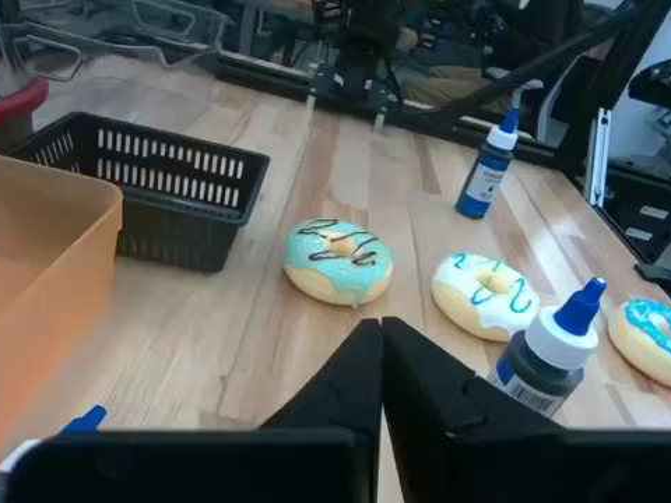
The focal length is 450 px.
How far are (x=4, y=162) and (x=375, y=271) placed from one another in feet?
0.75

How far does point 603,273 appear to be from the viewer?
46.3cm

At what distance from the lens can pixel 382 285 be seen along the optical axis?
32.4 cm

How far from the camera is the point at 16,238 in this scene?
0.27 m

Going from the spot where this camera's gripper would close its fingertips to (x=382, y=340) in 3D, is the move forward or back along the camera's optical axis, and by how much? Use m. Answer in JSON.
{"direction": "back", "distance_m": 0.018}

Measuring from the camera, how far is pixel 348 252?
1.115ft

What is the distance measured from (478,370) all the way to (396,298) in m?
0.08

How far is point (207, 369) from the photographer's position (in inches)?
9.86

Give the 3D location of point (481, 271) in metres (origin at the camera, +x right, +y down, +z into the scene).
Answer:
(0.115, 0.016, 0.356)

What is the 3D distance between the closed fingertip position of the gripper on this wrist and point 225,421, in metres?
0.15

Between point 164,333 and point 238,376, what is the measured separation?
0.172 ft

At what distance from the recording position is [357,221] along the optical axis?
429mm

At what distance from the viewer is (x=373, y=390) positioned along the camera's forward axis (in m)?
0.07

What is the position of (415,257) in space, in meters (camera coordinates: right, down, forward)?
(0.071, 0.006, 0.399)

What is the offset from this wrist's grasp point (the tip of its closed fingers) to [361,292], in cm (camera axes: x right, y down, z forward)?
(0.6, 0.8, 20.2)

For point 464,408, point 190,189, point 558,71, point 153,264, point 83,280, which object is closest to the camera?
point 464,408

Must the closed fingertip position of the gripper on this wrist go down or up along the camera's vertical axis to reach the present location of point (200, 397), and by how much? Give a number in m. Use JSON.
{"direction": "down", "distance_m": 0.056}

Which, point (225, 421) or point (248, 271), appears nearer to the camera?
point (225, 421)

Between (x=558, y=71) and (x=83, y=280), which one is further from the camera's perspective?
(x=558, y=71)

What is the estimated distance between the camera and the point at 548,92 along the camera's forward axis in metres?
0.71

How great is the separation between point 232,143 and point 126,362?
0.32 metres

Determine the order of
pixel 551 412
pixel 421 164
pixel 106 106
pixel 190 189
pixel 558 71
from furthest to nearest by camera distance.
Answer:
1. pixel 558 71
2. pixel 421 164
3. pixel 106 106
4. pixel 190 189
5. pixel 551 412

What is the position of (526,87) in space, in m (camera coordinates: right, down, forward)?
(0.304, -0.261, 0.714)

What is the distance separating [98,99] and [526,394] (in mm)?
526

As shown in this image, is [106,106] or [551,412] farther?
[106,106]

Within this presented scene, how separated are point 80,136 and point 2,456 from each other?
0.805 feet

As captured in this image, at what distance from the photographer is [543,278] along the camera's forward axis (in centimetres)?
42.2
